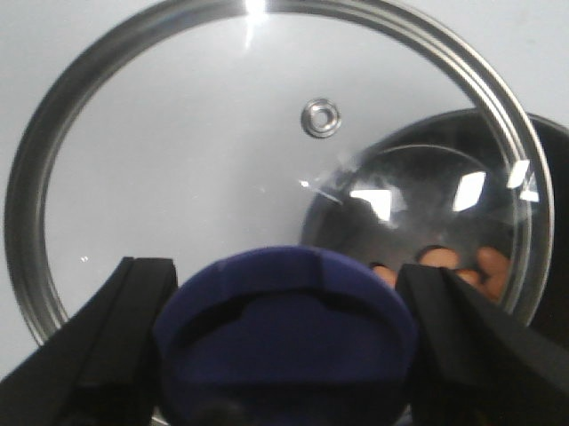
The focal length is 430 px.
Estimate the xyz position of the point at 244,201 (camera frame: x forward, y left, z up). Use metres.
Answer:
(0.295, 0.028, -0.005)

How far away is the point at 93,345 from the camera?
0.248ft

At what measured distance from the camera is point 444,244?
0.301m

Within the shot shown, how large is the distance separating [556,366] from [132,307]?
2.95 inches

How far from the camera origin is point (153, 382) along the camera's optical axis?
0.083m

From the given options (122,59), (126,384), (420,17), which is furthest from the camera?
(420,17)

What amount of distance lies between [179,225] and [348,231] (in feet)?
0.371

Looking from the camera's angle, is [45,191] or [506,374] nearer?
[506,374]

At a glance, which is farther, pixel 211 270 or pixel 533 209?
pixel 533 209

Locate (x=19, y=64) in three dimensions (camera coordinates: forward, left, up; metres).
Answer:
(0.282, 0.171, 0.083)

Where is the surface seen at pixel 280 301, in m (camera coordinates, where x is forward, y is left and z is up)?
(0.083, 0.001, -0.021)

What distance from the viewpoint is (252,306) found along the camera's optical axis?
83 mm

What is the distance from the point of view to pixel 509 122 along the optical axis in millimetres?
198

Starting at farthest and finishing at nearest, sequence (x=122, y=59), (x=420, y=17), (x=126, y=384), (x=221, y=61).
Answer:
(x=221, y=61) → (x=420, y=17) → (x=122, y=59) → (x=126, y=384)

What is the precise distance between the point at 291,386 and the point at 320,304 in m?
0.019

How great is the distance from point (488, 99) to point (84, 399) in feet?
0.647

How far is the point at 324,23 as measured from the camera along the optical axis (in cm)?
29.1

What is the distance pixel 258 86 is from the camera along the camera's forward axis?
0.293 m

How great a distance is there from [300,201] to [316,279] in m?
0.215

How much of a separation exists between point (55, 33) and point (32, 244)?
182 mm

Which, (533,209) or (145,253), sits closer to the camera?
(533,209)

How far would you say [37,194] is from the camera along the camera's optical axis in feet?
0.524

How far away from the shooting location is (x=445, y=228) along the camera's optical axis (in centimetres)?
29.7
